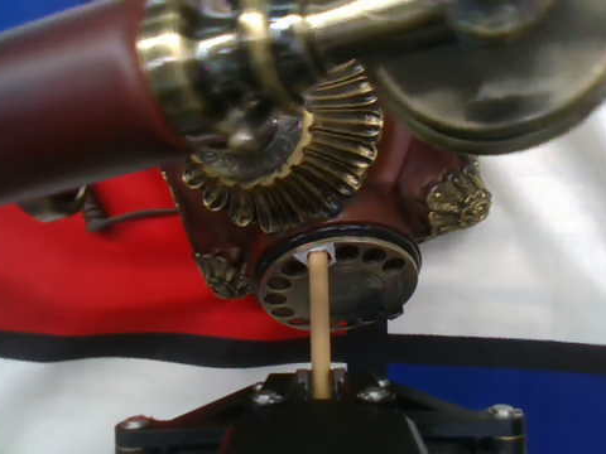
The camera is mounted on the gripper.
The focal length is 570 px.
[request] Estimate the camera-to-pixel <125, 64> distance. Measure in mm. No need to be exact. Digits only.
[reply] 100
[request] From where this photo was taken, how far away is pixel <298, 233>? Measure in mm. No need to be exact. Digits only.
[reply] 266
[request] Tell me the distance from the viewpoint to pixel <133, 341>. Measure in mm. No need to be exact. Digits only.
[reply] 412
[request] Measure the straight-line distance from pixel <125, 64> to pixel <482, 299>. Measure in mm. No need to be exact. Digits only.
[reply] 310
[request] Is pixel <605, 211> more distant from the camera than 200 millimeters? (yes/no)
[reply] Yes.
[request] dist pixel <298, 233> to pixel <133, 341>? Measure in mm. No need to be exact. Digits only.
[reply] 203
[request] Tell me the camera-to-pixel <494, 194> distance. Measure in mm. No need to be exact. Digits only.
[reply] 350
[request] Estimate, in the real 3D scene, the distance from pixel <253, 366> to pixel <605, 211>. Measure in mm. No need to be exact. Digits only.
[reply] 249
